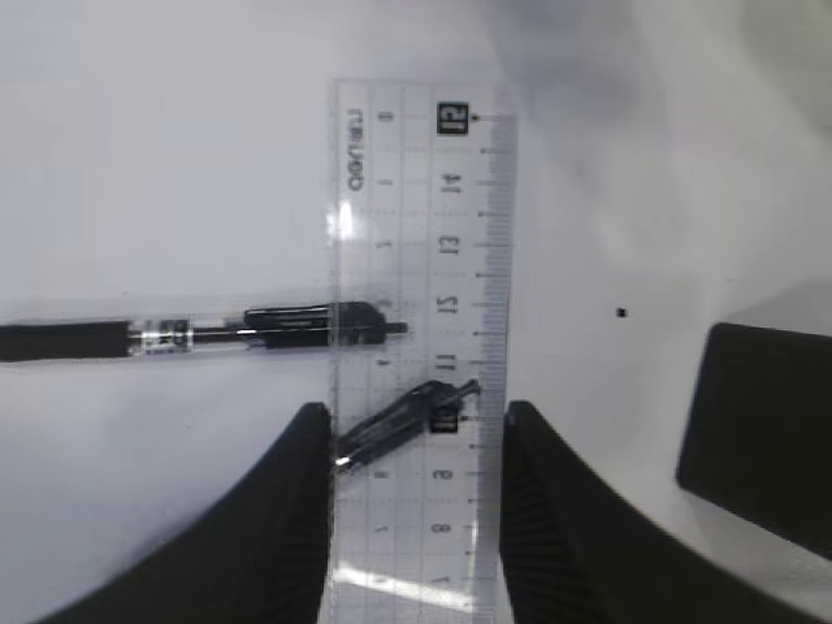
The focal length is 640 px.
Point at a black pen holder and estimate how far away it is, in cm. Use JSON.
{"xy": [759, 430], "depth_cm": 24.4}
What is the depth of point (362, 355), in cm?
11.1
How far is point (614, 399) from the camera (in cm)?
27.0
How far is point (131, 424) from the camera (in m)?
0.215
